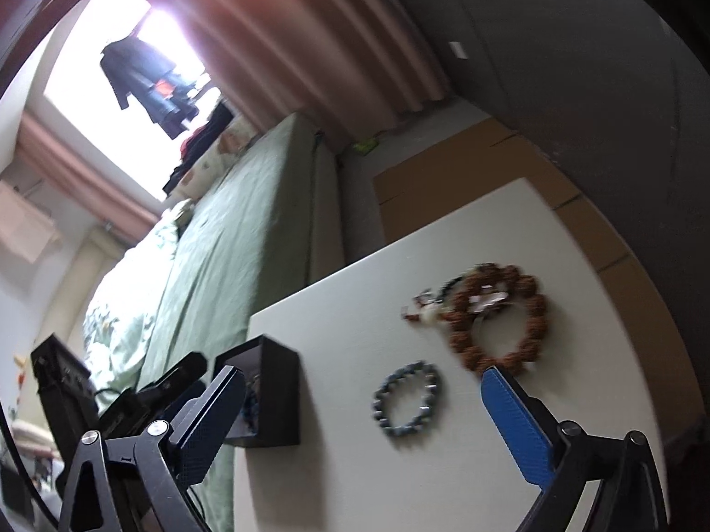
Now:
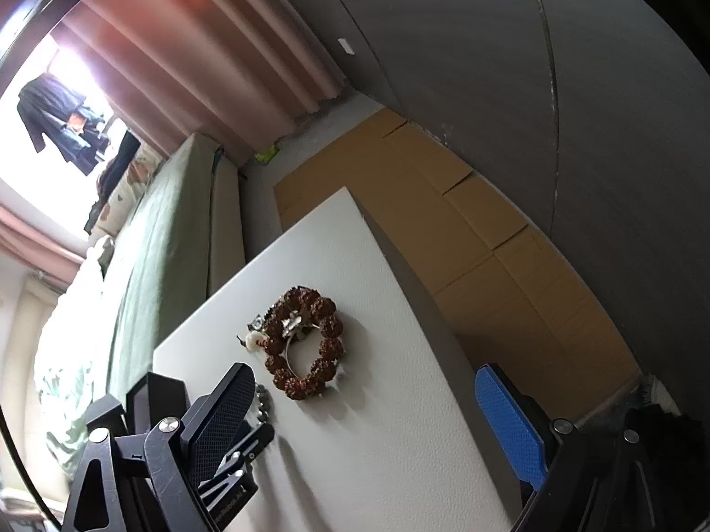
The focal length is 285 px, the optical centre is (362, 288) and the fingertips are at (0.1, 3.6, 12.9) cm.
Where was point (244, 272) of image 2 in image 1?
[394, 246]
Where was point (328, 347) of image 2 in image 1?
[538, 326]
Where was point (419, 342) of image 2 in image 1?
[616, 330]
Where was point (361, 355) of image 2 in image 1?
[560, 339]
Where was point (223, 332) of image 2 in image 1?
[360, 305]
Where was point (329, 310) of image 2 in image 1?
[534, 290]
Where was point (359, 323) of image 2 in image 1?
[558, 307]
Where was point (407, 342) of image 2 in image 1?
[606, 329]
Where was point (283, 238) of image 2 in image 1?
[445, 218]
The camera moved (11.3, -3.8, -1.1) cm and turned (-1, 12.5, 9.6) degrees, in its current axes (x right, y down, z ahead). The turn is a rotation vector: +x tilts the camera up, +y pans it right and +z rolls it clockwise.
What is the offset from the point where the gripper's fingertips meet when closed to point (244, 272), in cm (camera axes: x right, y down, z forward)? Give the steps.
In image 1: (394, 246)
Lens distortion: too large to triangulate
Depth by eye: about 33.3 cm
Right of the camera: about -14.7 cm
Down from the camera: about -1.9 cm
Offset = (right, down, depth) - fingertips = (-14.7, -1.9, 33.3) - (0.1, 3.6, 12.9) = (-14.8, -5.5, 20.4) cm
Between the fingers? no
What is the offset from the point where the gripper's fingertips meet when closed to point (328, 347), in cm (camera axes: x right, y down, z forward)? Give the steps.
In image 1: (538, 326)
Lens distortion: too large to triangulate
Depth by eye: about 20.5 cm
Right of the camera: about -2.5 cm
Down from the camera: about 4.4 cm
Offset = (right, down, depth) - fingertips = (-2.5, 4.4, 20.5) - (0.1, 3.6, 12.9) = (-2.6, 0.8, 7.6) cm
Between the fingers? no
